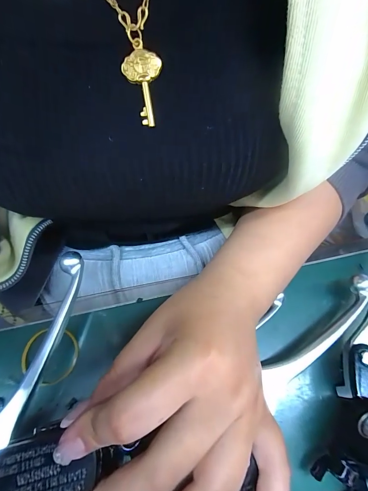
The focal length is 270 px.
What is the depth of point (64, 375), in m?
0.21
